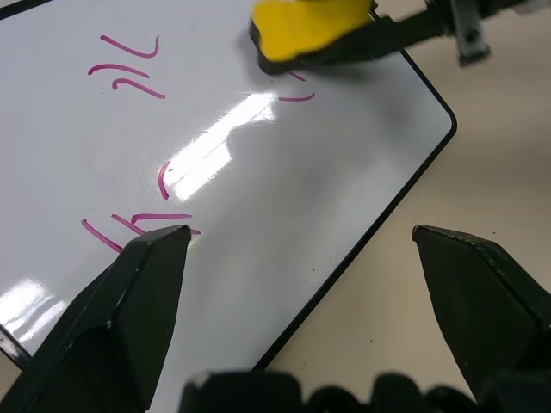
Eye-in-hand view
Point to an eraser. (306, 27)
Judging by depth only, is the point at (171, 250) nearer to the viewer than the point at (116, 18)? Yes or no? yes
